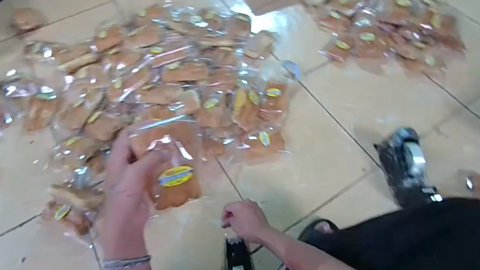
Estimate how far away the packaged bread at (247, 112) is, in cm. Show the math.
Edge pixels: (250, 91), (244, 130)
True size ≈ 12.7 cm
Apparent size = sqrt((250 - 244)^2 + (130 - 91)^2) = 39 px
Focal length ≈ 270 px
Distance = focal length * true size / apparent size = 270 * 12.7 / 39 = 87.9 cm
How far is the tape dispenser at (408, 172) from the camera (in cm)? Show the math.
Edge pixels: (394, 130), (422, 204)
True size ≈ 22.4 cm
Apparent size = sqrt((422 - 394)^2 + (204 - 130)^2) = 79 px
Distance = focal length * true size / apparent size = 270 * 22.4 / 79 = 76.6 cm
